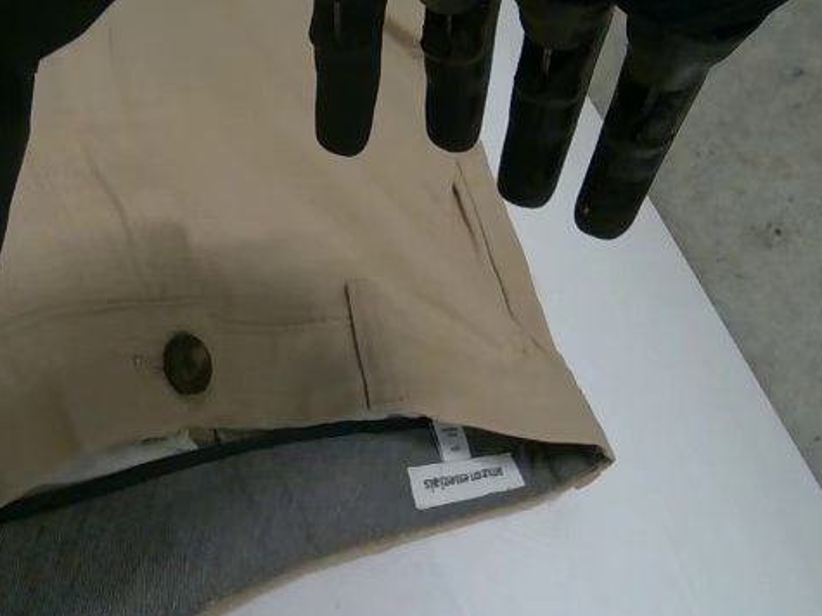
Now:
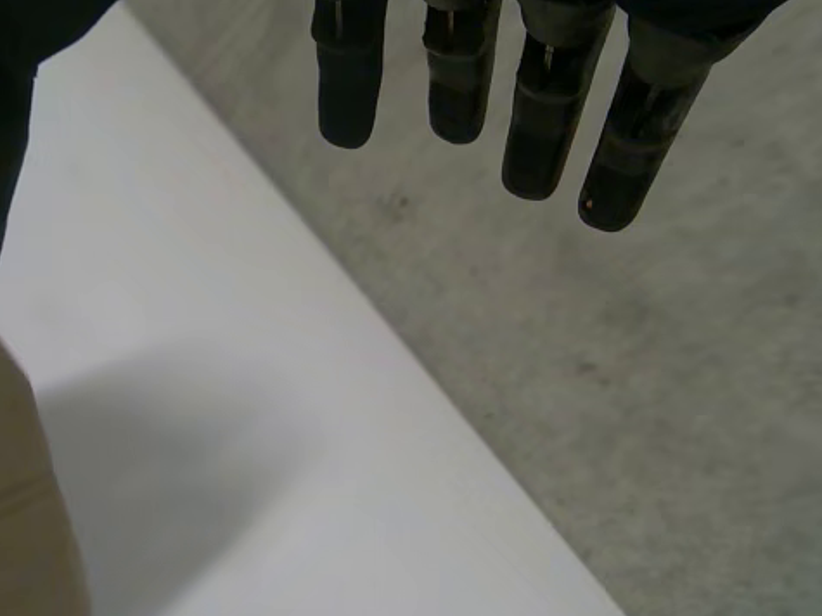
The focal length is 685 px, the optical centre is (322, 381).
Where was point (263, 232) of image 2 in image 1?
[645, 241]
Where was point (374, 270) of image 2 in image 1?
[731, 288]
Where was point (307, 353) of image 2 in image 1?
[673, 347]
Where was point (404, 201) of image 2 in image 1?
[778, 231]
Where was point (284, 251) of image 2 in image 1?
[658, 260]
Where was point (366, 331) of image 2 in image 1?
[715, 339]
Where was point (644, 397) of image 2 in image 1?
out of view
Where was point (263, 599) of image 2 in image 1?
[649, 505]
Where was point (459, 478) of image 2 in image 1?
[780, 482]
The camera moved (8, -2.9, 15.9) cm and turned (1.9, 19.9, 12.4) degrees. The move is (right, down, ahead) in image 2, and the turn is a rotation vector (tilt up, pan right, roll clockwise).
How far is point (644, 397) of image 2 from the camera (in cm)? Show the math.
Same point in image 1: out of view, so can't triangulate
Estimated depth ≈ 54.5 cm
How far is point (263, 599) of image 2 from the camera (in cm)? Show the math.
Same point in image 1: (649, 505)
Lens distortion: small
Corrected for the turn = (649, 505) rotated by (-1.9, -19.9, -12.4) degrees = (411, 473)
Shift in x = 411 - 263 = 148 px
Pixels from centre = 411 - 322 = 89 px
Depth = (focal length × move right - pixels from centre × move ahead) / shift = (685 × 8 - 89 × 15.9) / 148 = (5480 - 1415.1) / 148 = 4064.9 / 148 = 27.5 cm
